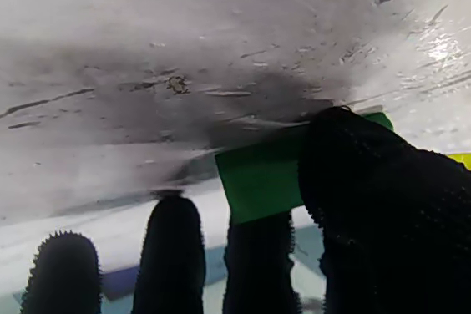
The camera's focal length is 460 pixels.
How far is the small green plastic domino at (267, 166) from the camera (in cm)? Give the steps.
Physical size ≈ 1.6 cm
Endpoints: (260, 142), (280, 211)
Apparent size = √((280 − 260)² + (211 − 142)²) = 72 px
Distance from the camera = focal length × physical size ÷ apparent size = 460 × 1.6 ÷ 72 = 10.2 cm
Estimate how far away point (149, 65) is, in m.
0.06
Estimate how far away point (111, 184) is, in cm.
11.5
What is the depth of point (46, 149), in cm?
8.3
